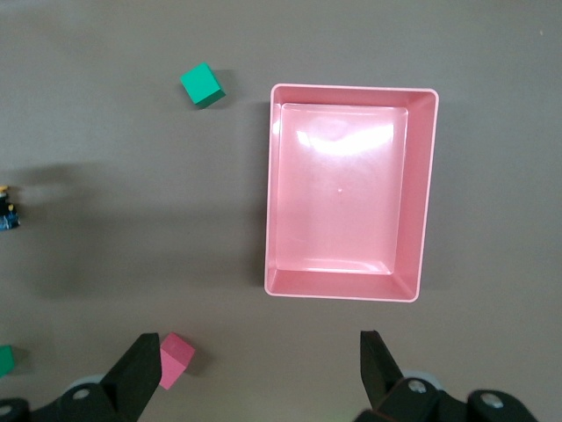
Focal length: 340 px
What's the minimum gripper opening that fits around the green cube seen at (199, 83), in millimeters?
Side to side, the width of the green cube seen at (199, 83) is about 49 millimeters.
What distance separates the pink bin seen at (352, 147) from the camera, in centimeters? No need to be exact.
Relative to the camera, the pink bin seen at (352, 147) sits at a depth of 59 centimeters.
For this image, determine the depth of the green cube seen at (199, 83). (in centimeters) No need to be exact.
From the viewpoint of this photo, the green cube seen at (199, 83) is 54 centimeters away.
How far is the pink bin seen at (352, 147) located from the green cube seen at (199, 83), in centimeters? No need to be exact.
The green cube seen at (199, 83) lies at a distance from the pink bin seen at (352, 147) of about 28 centimeters.
